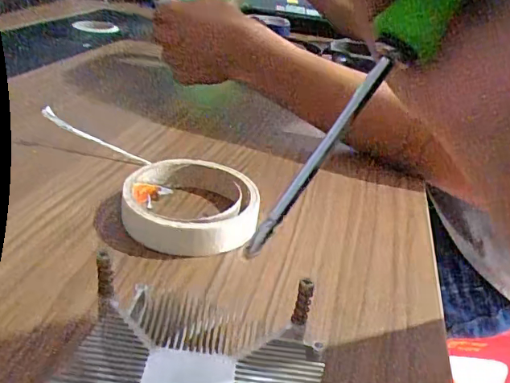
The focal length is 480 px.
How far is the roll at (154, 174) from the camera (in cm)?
32.3
